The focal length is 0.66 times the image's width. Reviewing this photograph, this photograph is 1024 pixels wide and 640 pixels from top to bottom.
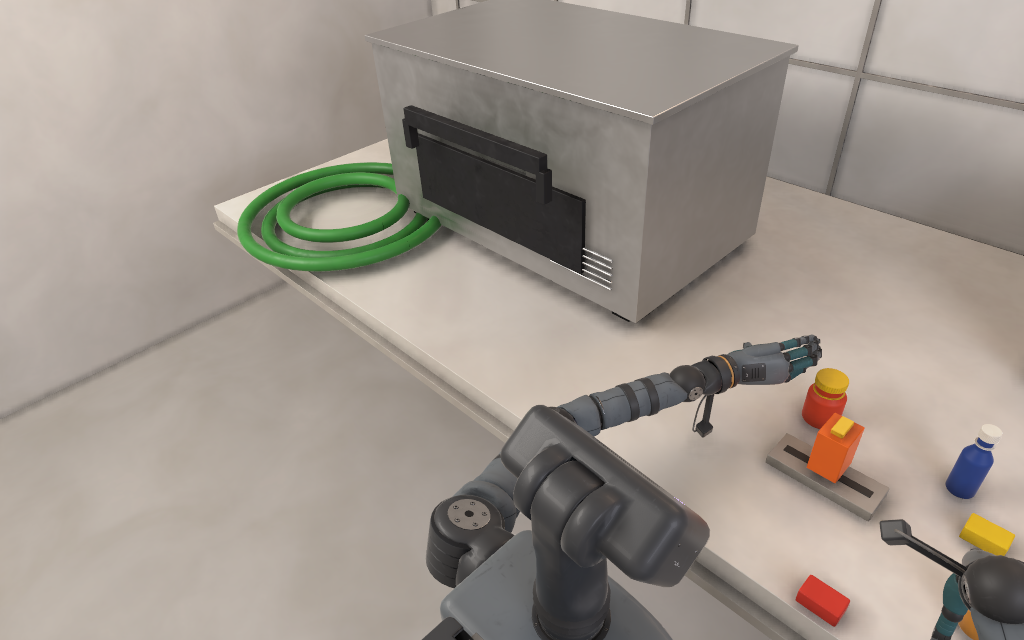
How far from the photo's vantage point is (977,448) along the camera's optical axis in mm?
1063

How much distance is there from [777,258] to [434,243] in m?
0.88

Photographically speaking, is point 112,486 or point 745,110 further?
point 112,486

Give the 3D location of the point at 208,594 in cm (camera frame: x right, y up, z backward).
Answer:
(-88.3, -79.9, -198.0)

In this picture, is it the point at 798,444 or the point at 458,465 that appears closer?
the point at 798,444

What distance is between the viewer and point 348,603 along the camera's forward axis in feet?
6.35

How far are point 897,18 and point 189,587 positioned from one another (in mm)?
2575

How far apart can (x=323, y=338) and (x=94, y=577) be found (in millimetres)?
1196

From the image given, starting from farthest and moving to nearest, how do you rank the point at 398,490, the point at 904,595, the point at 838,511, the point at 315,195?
the point at 398,490 > the point at 315,195 > the point at 838,511 > the point at 904,595

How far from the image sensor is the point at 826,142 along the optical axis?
85.09 inches

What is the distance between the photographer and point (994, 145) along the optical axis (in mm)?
1837

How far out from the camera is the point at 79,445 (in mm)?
2478

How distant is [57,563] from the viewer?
2088 mm

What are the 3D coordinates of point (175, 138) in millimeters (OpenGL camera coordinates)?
(-1305, 704, -2638)

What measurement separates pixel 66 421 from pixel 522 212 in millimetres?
2095

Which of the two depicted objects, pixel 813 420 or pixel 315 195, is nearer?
pixel 813 420

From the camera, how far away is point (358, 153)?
233.5cm

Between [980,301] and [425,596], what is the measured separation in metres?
1.59

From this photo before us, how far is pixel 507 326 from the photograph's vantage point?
153.4 centimetres

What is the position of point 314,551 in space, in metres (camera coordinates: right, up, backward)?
(-0.603, -0.707, -2.077)

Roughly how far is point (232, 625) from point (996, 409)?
192.5 cm

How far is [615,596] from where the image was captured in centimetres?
71.2

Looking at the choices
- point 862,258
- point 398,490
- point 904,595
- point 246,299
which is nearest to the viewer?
point 904,595
